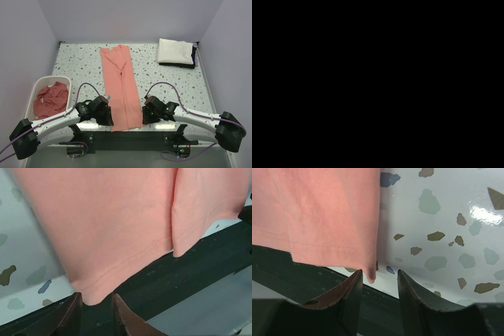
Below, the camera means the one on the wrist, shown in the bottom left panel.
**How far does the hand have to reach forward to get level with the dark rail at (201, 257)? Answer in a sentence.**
In the gripper's forward direction, the gap from the tips to the dark rail at (201, 257) measures 10.4 centimeters.

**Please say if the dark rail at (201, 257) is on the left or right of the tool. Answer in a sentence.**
With the gripper as reference, the dark rail at (201, 257) sits to the right.

